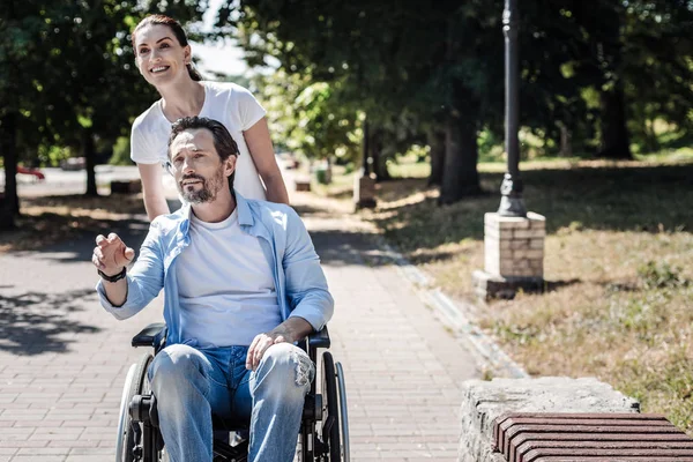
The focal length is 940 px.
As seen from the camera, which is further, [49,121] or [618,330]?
[49,121]

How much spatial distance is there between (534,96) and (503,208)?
9.18m

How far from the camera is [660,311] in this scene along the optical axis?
7.76m

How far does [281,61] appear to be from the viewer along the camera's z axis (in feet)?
76.9

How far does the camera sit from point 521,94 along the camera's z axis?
19.1m

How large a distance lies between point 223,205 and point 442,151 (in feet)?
81.1

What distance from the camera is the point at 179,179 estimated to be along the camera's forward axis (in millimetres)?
3639

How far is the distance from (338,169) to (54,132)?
45995 millimetres

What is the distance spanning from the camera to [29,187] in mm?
42469

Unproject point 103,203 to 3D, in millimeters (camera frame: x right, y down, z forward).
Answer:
(-7229, -807, 27969)

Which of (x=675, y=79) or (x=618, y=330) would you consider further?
(x=675, y=79)

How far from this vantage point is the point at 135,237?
18203 millimetres

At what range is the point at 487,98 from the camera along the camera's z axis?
18.4m

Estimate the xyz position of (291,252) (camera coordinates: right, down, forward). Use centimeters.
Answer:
(-22, 9, 382)

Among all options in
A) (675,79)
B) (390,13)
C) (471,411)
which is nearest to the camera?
(471,411)

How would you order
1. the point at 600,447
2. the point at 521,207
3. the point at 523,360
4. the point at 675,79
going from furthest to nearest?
the point at 675,79 → the point at 521,207 → the point at 523,360 → the point at 600,447

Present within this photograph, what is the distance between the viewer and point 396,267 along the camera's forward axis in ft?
43.7

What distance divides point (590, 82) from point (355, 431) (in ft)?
52.8

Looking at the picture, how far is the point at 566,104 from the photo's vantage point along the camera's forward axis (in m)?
21.0

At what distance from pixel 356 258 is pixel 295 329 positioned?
10972 millimetres

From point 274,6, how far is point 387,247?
17.9 ft

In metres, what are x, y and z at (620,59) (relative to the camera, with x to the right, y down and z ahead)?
(6.25, -3.91, 21.44)

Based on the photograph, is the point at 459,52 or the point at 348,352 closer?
the point at 348,352
